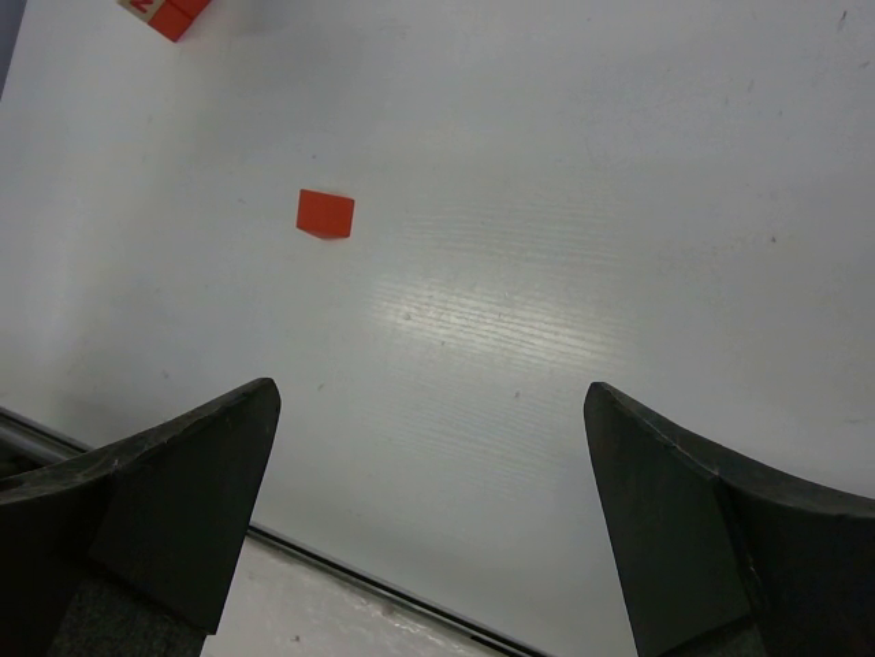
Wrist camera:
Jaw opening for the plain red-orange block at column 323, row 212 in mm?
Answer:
Roughly 37 mm.
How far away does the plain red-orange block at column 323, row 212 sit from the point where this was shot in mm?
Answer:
Roughly 385 mm.
